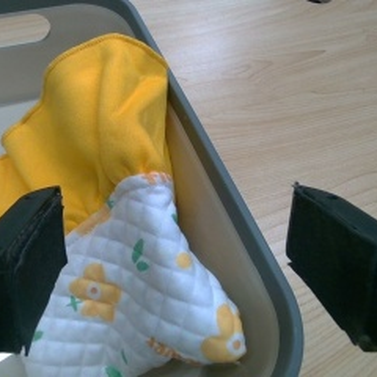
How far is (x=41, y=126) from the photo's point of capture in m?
0.187

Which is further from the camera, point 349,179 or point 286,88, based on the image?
point 286,88

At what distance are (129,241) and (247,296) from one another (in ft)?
0.194

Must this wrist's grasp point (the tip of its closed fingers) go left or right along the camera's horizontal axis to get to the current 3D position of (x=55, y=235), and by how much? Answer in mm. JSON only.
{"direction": "left", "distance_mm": 30}

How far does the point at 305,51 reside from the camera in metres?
0.390

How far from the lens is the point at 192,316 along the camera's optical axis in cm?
14.1

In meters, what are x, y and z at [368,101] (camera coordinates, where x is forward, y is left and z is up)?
(0.362, -0.175, 0.086)

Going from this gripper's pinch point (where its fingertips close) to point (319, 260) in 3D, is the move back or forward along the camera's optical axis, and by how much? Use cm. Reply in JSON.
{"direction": "back", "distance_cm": 2.2}

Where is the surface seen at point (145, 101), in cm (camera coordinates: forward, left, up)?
(16.7, 2.2, 4.3)

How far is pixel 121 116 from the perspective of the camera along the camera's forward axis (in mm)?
155

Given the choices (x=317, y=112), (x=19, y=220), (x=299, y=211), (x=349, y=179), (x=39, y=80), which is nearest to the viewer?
(x=19, y=220)

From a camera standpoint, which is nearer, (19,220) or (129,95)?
(19,220)

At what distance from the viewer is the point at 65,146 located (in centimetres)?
17.8

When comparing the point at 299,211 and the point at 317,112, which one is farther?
the point at 317,112

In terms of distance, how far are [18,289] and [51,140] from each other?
0.135 meters

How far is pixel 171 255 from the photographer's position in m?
0.143

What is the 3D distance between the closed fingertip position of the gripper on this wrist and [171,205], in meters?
0.040

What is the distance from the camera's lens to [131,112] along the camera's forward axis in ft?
0.516

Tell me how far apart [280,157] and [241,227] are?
0.157m

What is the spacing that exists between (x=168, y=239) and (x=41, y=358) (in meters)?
0.095

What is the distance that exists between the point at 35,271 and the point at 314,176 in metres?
0.264

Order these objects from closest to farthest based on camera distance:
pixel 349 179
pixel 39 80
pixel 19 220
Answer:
1. pixel 19 220
2. pixel 39 80
3. pixel 349 179

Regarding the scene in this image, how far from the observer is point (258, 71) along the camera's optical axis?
1.169 feet

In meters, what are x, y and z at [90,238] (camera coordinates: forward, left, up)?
(0.173, 0.051, -0.026)

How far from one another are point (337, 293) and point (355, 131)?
0.287 metres

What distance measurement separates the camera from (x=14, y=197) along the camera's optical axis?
19.4 centimetres

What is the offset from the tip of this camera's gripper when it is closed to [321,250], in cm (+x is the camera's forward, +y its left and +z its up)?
(-2.3, -3.9, -0.8)
